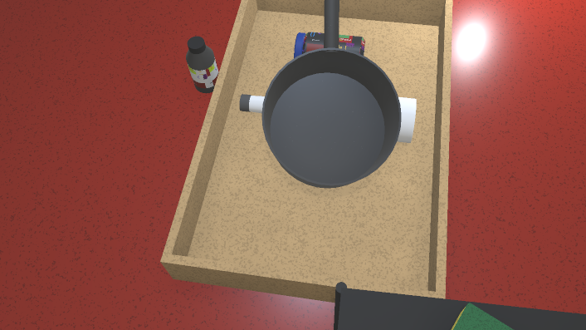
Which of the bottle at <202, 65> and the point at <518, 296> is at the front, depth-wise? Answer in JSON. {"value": "point at <518, 296>"}
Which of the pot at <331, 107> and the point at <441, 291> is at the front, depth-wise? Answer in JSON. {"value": "point at <441, 291>"}
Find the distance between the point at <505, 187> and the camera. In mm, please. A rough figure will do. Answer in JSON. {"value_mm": 879}
